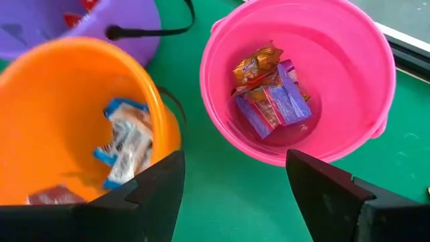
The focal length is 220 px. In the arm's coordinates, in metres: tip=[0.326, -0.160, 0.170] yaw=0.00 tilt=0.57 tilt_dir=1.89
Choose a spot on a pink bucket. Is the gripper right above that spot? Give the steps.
Pink bucket: at (303, 74)
Where the gripper would land: (254, 161)
Error right in the image ≈ 0.062 m
Error up in the image ≈ 0.105 m
Image right, in the arm's axes = (cos(yaw), sin(yaw)) = (cos(0.00), sin(0.00)) = (1.000, 0.000)
Image up, in the arm's axes = (-sin(yaw), cos(yaw)) = (0.000, 1.000)
Move = error right · image right + error up · image up = 0.062 · (1.000, 0.000) + 0.105 · (0.000, 1.000) = (0.062, 0.105) m
Target = tip + move = (0.326, -0.160) + (0.062, 0.105) = (0.388, -0.055) m
Distance to move = √(0.062² + 0.105²) = 0.122 m
Lined up (within 0.02 m)? 0.122 ≥ 0.02, so no
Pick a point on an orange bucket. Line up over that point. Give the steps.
Orange bucket: at (67, 115)
Where the gripper would land: (254, 161)
Error right in the image ≈ -0.203 m
Error up in the image ≈ 0.050 m
Image right, in the arm's axes = (cos(yaw), sin(yaw)) = (cos(0.00), sin(0.00)) = (1.000, 0.000)
Image up, in the arm's axes = (-sin(yaw), cos(yaw)) = (0.000, 1.000)
Move = error right · image right + error up · image up = -0.203 · (1.000, 0.000) + 0.050 · (0.000, 1.000) = (-0.203, 0.050) m
Target = tip + move = (0.326, -0.160) + (-0.203, 0.050) = (0.123, -0.110) m
Distance to move = √((-0.203)² + 0.050²) = 0.209 m
Lined up already (within 0.02 m)? 0.209 ≥ 0.02, so no
